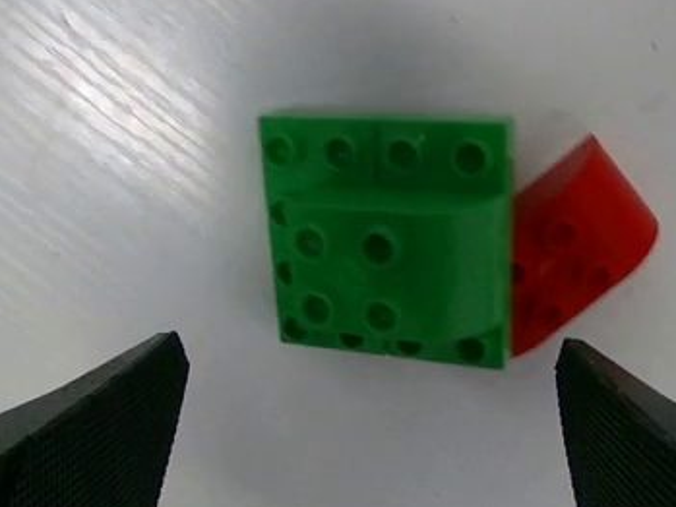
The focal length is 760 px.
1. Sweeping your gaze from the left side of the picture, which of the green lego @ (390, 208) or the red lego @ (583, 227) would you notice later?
The red lego
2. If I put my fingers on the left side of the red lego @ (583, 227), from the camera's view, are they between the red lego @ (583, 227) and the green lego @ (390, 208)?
Yes
